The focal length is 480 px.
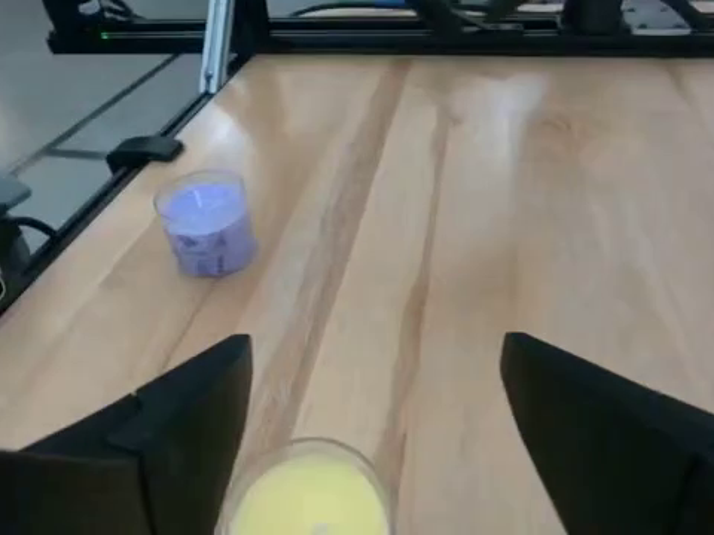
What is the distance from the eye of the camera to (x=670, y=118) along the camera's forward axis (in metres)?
0.391

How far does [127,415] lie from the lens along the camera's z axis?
0.065 metres

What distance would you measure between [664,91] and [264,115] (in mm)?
348

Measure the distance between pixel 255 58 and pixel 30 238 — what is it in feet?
1.142

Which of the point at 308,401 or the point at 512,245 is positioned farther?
the point at 512,245

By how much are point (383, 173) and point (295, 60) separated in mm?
266

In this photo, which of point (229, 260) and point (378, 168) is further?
point (378, 168)

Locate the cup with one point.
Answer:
(304,498)

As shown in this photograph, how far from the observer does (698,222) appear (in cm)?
29.4

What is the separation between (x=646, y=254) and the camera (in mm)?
275

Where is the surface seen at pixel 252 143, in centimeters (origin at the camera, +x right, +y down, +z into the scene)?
(-8.8, -10.3, 39.5)

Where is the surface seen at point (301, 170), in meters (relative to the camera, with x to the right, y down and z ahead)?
(-0.042, -0.073, 0.359)

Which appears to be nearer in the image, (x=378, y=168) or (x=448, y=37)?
(x=378, y=168)

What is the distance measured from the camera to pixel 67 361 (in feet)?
0.763

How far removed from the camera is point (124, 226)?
31.5 cm

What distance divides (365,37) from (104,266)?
37.9cm

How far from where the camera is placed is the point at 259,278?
27.3cm

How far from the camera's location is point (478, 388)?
21.5 cm
